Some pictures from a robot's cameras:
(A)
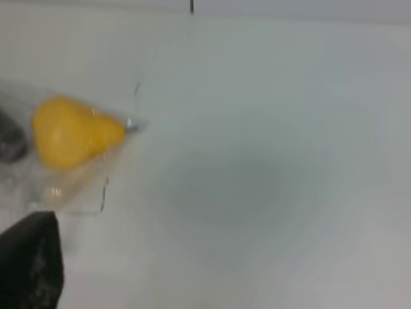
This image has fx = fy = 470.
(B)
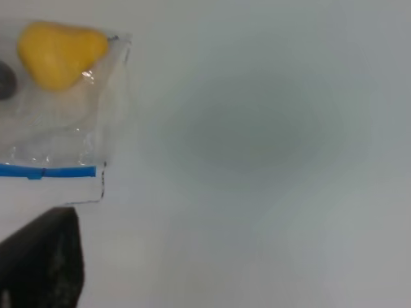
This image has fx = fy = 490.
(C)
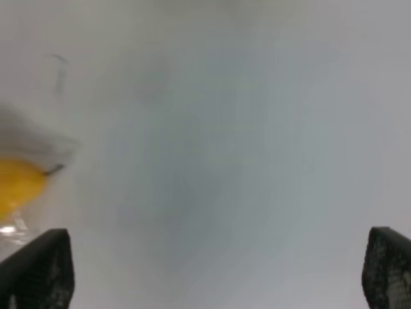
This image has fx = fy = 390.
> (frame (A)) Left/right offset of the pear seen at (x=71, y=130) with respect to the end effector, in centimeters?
With respect to the gripper tips, the lateral displacement of the pear seen at (x=71, y=130) is 15.5 centimetres to the left.
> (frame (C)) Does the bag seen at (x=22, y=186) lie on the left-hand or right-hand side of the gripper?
Aligning the TCP with the bag seen at (x=22, y=186) requires a shift to the left.
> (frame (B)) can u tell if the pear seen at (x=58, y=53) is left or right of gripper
Relative to the gripper, the pear seen at (x=58, y=53) is on the left.
